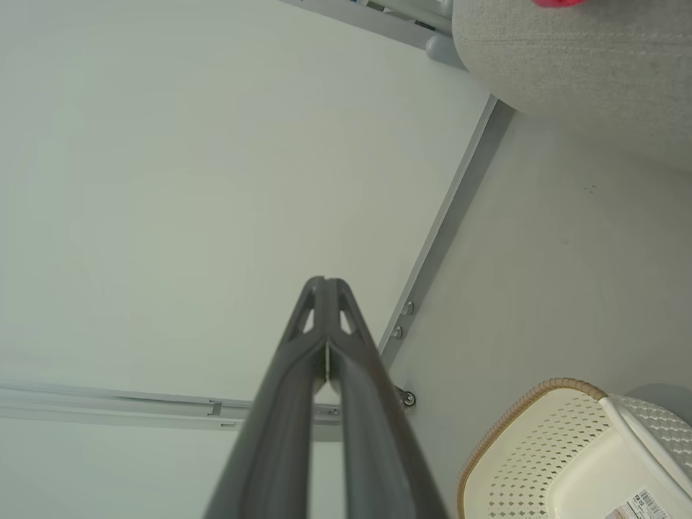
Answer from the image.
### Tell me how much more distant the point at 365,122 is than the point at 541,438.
8.4 inches

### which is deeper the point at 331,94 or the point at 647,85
the point at 331,94

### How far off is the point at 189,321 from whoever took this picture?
31.6 inches

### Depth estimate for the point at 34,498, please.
23.9 inches

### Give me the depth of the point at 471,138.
27.6 inches

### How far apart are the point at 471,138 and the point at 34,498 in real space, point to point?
43.6 inches

